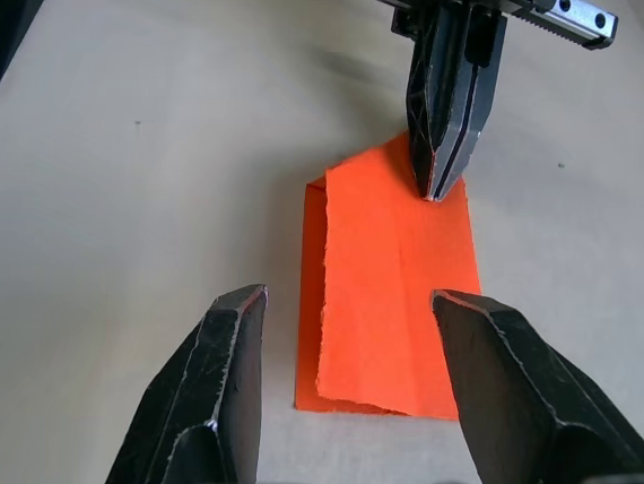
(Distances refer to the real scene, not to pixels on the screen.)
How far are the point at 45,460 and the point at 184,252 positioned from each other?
6.7 centimetres

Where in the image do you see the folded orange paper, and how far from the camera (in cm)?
(396, 308), 15.5 cm

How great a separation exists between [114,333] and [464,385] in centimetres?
9.7

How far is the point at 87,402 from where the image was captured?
116mm

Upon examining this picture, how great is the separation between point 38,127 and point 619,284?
0.854 ft

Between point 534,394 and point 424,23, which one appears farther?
point 424,23

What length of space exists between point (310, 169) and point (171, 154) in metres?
0.053

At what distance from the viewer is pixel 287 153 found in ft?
0.586

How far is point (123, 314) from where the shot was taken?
130 mm

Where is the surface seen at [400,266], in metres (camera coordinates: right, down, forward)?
(0.029, 0.009, 0.165)

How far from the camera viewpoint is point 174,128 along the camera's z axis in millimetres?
166

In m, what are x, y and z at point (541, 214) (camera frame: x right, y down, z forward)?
(0.108, -0.014, 0.217)

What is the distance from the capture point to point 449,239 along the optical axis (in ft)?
0.597

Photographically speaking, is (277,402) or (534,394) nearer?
(534,394)

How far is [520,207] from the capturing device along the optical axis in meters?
0.213

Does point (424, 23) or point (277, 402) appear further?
point (424, 23)

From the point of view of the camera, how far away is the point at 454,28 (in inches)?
6.89

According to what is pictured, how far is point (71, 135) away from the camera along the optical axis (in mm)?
150
